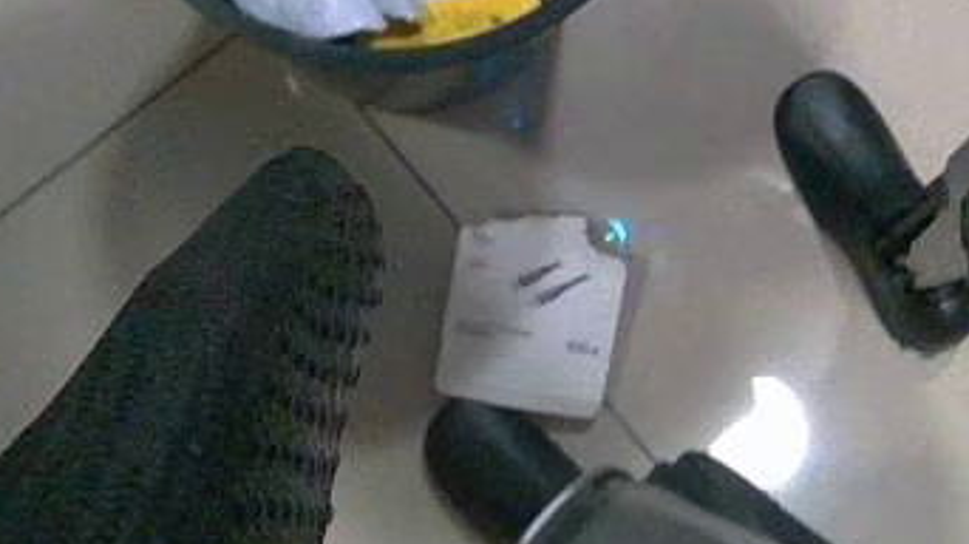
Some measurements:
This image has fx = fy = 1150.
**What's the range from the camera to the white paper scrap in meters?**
I'd say 0.661 meters.

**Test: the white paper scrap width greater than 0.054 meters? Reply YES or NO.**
YES

